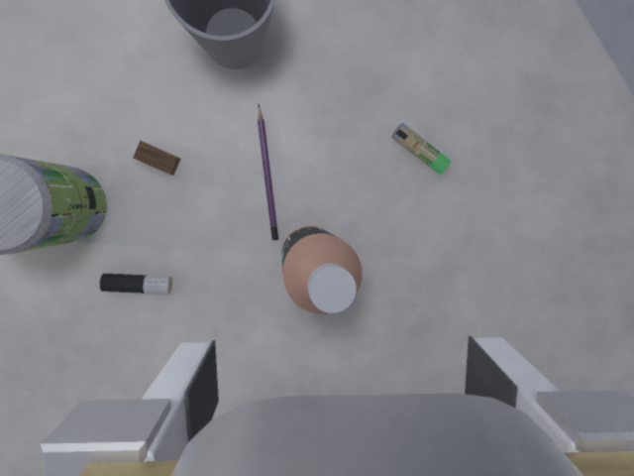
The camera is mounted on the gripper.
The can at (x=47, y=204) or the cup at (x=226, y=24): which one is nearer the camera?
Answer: The can.
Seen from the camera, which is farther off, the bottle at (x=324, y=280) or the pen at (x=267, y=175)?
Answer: The pen.
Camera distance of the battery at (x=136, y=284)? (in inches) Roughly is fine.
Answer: Approximately 16 in.
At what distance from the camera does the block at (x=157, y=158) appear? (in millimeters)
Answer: Approximately 400 mm.
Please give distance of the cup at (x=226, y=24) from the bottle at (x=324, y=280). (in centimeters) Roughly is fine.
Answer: Approximately 29 cm.
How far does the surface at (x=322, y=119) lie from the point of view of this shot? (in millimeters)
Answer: Approximately 425 mm.
